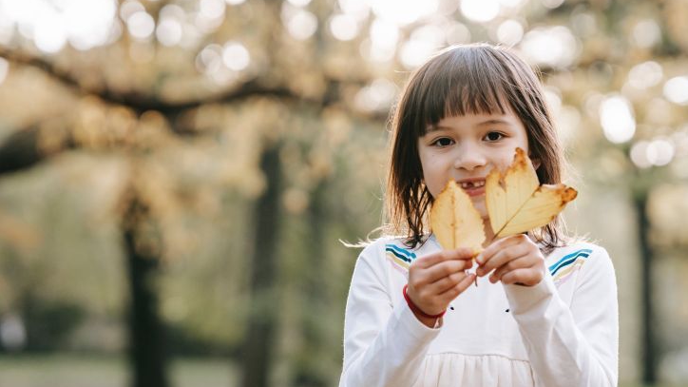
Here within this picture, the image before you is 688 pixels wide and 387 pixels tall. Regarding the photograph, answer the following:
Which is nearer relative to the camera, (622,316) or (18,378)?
(18,378)

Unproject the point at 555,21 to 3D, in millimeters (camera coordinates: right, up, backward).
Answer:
(1755, 1428, -6903)

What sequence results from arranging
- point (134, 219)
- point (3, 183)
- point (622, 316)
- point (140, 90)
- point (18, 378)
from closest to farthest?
point (140, 90) → point (134, 219) → point (3, 183) → point (18, 378) → point (622, 316)

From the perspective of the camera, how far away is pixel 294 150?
28.0 ft

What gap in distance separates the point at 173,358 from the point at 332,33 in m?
19.3

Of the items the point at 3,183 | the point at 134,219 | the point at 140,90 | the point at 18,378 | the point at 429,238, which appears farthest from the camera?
the point at 18,378

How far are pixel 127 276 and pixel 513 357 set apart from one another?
44.1 ft

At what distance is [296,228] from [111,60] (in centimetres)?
566

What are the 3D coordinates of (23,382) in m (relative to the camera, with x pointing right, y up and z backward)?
(-8.19, -4.84, -21.63)

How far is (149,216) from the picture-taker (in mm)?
8340

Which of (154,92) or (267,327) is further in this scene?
(267,327)

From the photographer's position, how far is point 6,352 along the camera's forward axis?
2468cm

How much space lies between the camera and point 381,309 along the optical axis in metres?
1.56

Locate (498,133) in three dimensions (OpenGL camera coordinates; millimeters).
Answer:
(276, 107, -1487)

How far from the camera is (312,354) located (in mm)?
11058

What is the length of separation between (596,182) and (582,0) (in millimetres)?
2619

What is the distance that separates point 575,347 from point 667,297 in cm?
2573

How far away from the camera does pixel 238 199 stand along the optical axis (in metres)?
13.0

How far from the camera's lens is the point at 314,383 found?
1441 centimetres

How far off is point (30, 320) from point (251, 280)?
16.1 meters

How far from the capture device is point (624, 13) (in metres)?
6.44

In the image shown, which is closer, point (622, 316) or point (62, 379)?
point (62, 379)

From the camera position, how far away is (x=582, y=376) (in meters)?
1.32
